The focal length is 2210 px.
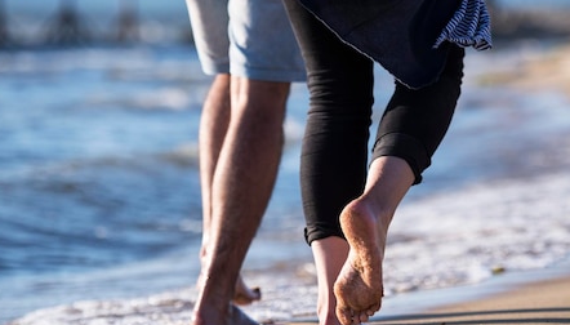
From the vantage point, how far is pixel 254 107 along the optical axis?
5129 mm

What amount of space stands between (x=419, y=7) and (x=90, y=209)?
725cm

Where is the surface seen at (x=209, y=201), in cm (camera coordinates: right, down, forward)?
(-19, 10, 568)

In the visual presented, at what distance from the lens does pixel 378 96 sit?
91.4ft

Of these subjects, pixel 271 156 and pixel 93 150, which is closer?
pixel 271 156

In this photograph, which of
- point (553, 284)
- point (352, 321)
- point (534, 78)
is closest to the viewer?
point (352, 321)

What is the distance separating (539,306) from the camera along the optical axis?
215 inches

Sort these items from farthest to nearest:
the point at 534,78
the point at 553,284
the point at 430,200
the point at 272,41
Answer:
1. the point at 534,78
2. the point at 430,200
3. the point at 553,284
4. the point at 272,41

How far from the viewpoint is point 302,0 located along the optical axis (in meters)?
4.08

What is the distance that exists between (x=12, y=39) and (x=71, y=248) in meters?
59.0

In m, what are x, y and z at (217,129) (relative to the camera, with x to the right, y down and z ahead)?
(-0.18, -0.09, 5.73)

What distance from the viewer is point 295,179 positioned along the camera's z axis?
13.1m

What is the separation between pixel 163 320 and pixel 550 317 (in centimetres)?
124

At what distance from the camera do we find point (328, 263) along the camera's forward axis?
4.45m

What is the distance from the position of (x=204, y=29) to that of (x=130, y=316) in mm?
896

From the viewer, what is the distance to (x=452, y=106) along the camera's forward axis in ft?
14.4

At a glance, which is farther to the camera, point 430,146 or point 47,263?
point 47,263

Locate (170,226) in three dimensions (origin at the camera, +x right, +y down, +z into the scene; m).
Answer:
(-0.54, 0.30, 10.45)

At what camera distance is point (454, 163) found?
1455 centimetres

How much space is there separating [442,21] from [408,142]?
9.7 inches

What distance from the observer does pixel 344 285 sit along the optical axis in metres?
4.00

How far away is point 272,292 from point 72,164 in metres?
6.86

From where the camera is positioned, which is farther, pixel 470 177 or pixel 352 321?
pixel 470 177
